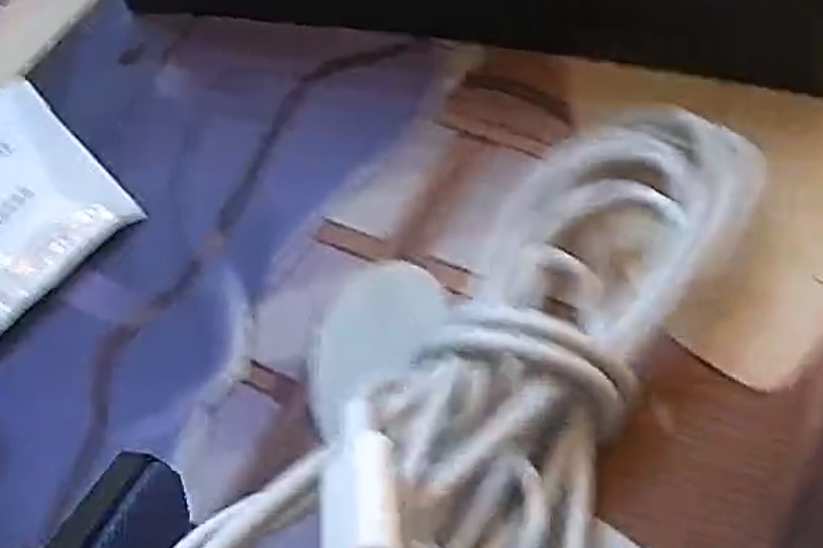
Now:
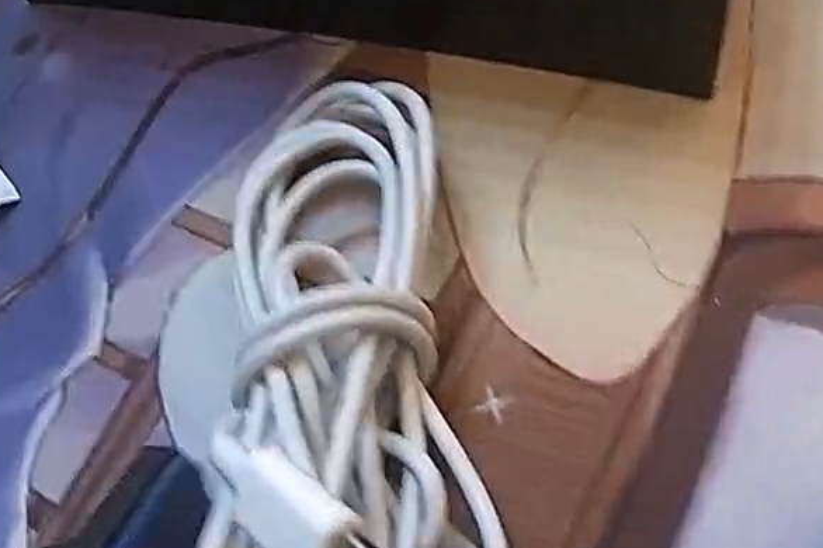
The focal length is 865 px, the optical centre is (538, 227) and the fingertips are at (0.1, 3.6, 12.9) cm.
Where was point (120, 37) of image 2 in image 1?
[235, 46]
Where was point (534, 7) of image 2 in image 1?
[673, 12]
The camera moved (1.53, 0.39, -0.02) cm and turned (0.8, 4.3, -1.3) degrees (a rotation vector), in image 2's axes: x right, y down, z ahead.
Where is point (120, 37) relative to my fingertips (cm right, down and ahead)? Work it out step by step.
Match in image 1: (235, 46)
Lens distortion: too large to triangulate
Estimated depth ≈ 18.3 cm
Right of the camera ≈ -9.9 cm
Down from the camera ≈ -4.5 cm
Offset = (right, down, depth) − fingertips = (-9.9, -4.5, 18.3) − (0.1, 3.6, 12.9) = (-10.0, -8.1, 5.4) cm
Between the fingers? no
